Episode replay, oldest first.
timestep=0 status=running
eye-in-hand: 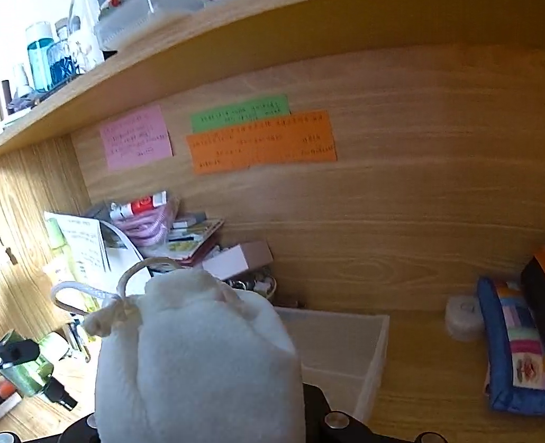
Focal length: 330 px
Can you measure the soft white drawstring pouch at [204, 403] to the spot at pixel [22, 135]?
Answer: 413 millimeters
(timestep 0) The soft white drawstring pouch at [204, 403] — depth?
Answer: 61 millimeters
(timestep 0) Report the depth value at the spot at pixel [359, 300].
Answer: 449 millimeters
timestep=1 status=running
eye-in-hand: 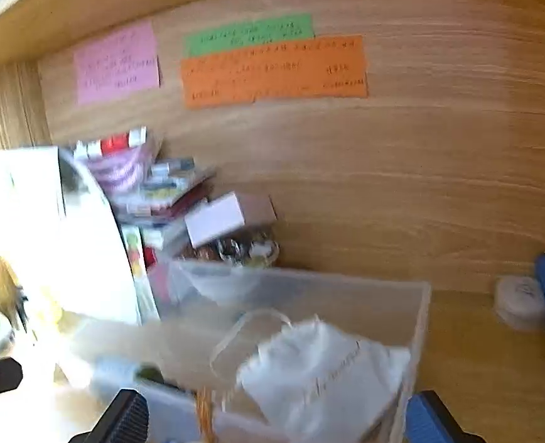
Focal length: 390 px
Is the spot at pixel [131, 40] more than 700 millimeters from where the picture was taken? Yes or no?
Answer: No
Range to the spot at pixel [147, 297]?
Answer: 397 millimeters
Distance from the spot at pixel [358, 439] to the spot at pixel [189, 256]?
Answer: 264 millimeters
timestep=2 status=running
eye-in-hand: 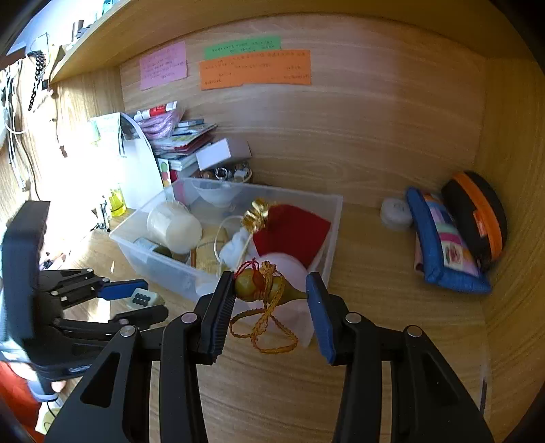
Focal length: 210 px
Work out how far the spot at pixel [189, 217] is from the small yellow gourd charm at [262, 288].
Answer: 168 millimeters
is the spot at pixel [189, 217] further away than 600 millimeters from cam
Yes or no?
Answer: No
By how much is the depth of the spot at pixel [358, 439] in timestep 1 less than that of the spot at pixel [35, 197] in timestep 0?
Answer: 241 millimeters
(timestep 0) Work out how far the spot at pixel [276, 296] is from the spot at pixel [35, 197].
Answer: 447 millimeters
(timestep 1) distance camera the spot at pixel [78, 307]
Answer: 447 millimeters
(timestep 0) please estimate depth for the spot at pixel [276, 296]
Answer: 494 millimeters
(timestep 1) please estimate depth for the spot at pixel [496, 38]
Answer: 295 millimeters
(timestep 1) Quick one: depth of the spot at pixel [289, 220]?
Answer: 445 millimeters
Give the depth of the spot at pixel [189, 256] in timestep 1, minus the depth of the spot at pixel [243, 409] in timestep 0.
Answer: 349 millimeters
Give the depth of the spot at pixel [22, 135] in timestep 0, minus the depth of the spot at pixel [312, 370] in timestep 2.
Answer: 151 millimeters
